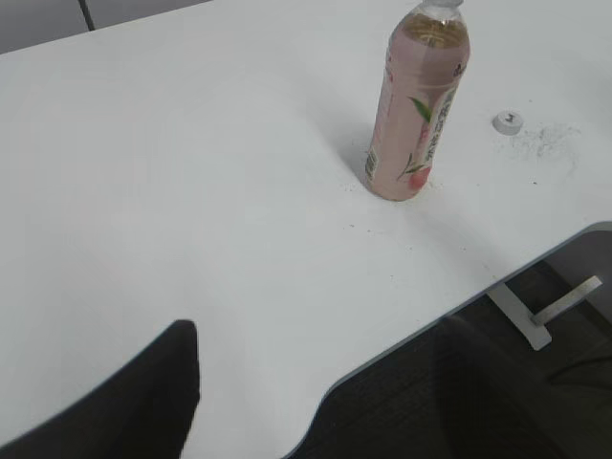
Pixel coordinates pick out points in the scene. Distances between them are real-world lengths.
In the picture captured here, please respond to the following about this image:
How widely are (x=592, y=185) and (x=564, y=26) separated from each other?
302 mm

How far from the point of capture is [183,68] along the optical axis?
0.575 m

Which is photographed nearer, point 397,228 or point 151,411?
point 151,411

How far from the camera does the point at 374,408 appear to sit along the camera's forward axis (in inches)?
38.60

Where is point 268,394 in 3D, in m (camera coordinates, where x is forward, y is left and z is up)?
(0.335, 0.027, -0.128)

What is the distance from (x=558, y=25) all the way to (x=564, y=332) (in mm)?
745

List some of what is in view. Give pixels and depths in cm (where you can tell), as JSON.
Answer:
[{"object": "white bracket", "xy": [535, 316], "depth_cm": 110.2}, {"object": "curved cut-out", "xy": [334, 392]}]

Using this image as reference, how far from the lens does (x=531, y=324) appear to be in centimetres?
110.2

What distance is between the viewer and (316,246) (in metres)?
0.416

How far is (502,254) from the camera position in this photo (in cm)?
41.6

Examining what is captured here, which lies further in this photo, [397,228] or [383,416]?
[383,416]

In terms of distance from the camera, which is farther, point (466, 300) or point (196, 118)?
point (196, 118)

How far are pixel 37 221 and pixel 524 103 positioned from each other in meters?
0.525

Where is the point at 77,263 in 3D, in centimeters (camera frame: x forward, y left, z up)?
(39.9, 19.2, -4.2)

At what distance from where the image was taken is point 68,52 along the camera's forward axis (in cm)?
59.0

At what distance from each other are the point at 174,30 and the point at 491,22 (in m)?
0.432

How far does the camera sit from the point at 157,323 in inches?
14.42

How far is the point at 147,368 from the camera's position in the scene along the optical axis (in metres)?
0.090
